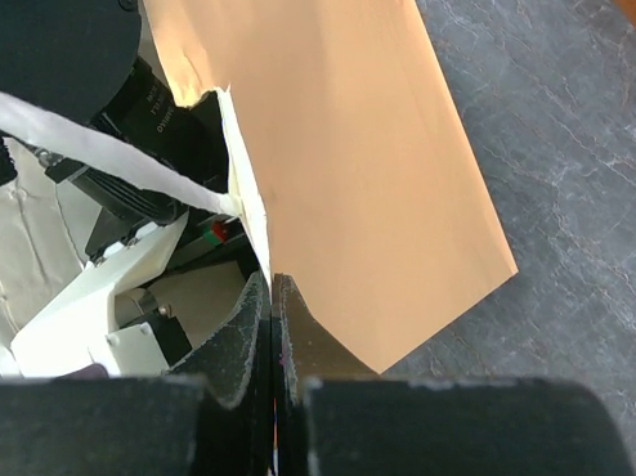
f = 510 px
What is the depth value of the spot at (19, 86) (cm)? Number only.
10.3
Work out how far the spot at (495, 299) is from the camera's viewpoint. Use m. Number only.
0.394
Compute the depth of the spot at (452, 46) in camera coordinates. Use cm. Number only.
41.6
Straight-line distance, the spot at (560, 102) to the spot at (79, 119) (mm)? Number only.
394
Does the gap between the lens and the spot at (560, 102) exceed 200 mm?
Yes
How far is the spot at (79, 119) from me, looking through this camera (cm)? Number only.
11.3
